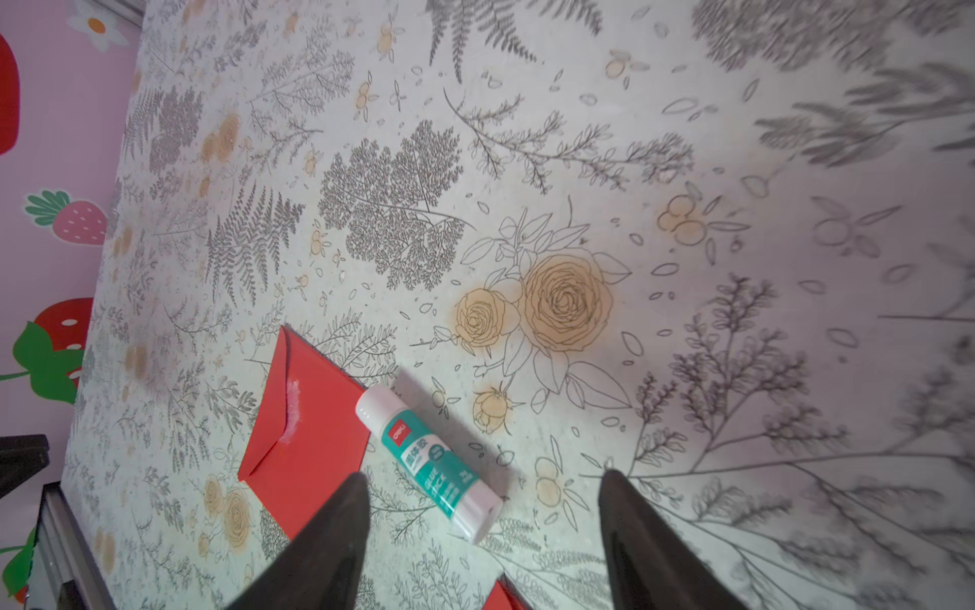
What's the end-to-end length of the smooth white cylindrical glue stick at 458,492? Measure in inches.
3.4 inches
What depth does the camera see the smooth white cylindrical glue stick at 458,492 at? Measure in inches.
5.6 inches
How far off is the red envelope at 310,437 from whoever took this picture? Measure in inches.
8.5 inches
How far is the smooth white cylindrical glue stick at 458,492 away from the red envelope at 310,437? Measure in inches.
4.9 inches
